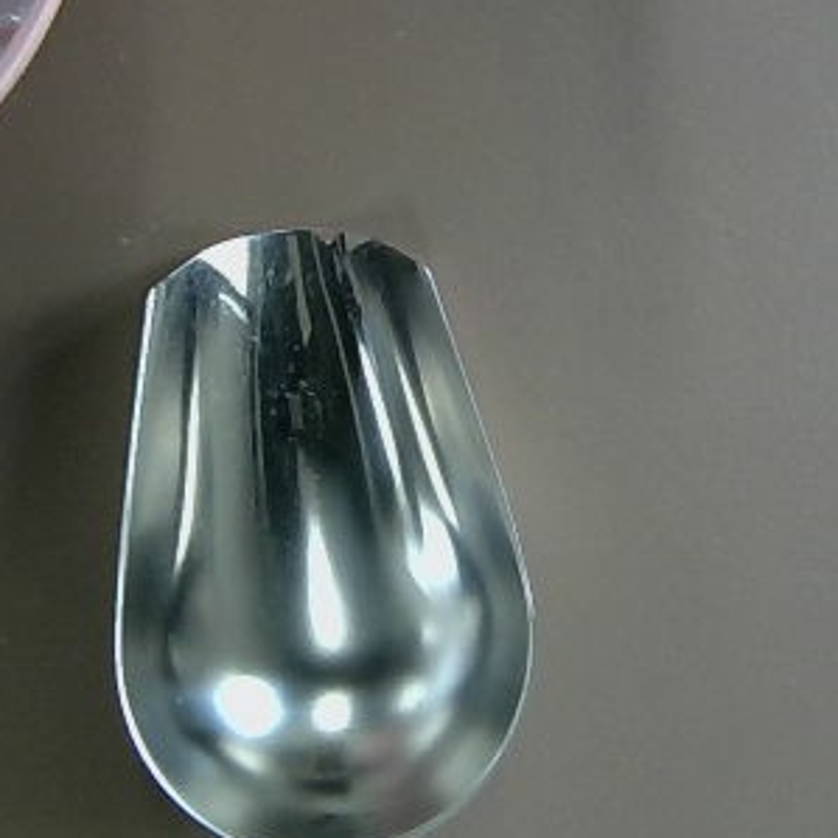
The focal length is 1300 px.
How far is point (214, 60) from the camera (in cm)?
33.9
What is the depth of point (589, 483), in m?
0.35
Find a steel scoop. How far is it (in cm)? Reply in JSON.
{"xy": [320, 615], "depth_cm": 32.2}
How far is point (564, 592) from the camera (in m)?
0.35
